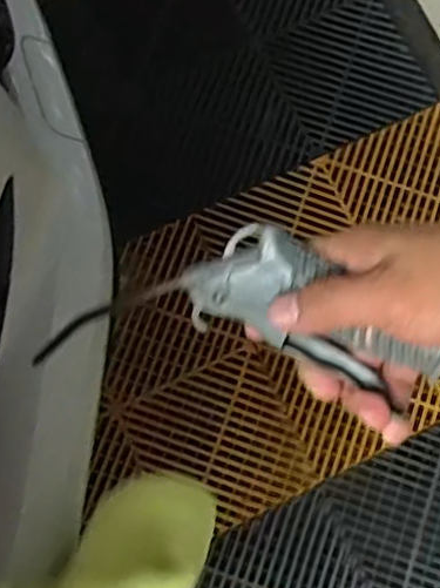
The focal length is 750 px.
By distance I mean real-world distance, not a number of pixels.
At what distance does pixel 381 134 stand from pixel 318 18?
201 mm

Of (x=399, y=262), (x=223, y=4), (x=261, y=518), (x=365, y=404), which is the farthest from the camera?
(x=223, y=4)

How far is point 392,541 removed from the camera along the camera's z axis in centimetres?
95.3

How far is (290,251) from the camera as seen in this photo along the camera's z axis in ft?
1.161

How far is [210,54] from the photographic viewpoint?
107.2 cm

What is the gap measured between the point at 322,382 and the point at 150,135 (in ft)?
2.313

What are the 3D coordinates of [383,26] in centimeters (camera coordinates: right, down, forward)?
(23.8, -39.2, 106.8)

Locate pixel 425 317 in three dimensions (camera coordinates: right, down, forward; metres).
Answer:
(0.088, 0.010, 0.316)

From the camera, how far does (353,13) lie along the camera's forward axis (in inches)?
42.16

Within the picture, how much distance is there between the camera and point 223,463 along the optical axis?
98.2 centimetres

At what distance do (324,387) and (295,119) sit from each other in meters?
0.726

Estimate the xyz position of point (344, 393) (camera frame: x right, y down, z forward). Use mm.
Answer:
(60, 48, 362)

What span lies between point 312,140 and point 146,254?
0.277 m

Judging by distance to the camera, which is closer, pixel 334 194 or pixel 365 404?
pixel 365 404

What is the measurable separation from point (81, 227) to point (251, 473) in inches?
21.55

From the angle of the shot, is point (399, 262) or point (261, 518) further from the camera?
point (261, 518)

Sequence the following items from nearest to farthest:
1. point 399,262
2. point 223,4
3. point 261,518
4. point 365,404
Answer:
point 399,262 < point 365,404 < point 261,518 < point 223,4

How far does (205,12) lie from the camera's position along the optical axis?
1084 millimetres

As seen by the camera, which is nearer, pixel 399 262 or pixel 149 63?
pixel 399 262

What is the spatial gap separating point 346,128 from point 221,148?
0.181m

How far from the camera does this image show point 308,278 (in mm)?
349

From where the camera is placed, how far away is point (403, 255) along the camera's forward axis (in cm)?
32.1

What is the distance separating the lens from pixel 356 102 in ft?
3.435
